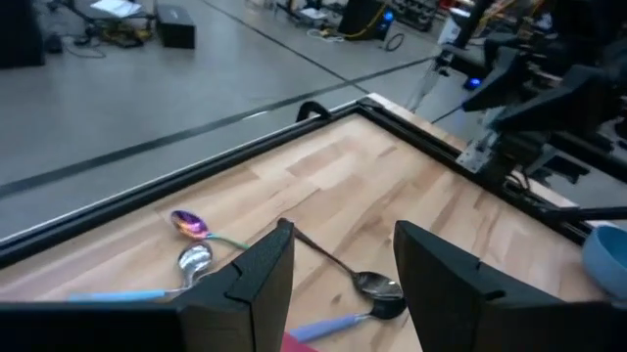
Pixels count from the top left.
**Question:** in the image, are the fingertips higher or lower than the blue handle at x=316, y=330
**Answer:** Higher

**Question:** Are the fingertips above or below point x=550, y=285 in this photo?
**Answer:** Above

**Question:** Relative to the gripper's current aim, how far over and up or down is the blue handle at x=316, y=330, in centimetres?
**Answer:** Left 1.0 centimetres / down 23.0 centimetres

